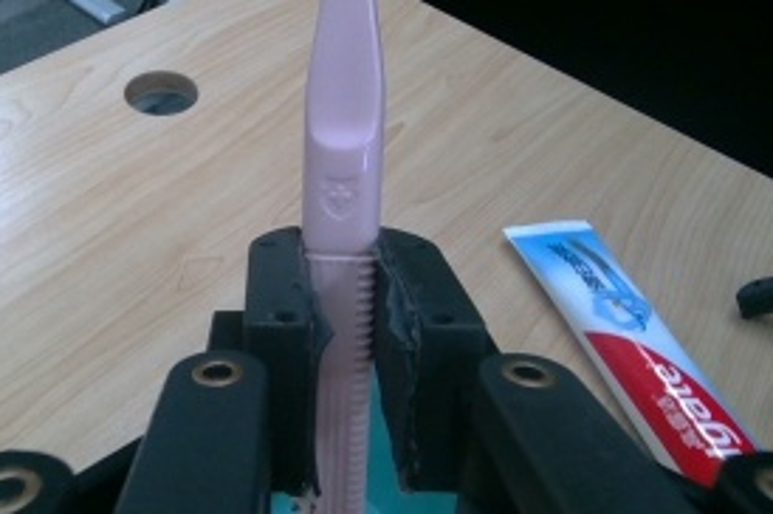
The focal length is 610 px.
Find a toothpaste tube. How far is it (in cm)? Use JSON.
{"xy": [686, 425], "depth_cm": 26.4}
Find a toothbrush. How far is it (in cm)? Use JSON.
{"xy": [345, 86], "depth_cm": 8.6}
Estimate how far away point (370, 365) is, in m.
0.102
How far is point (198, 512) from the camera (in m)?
0.055
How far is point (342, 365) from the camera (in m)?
0.100
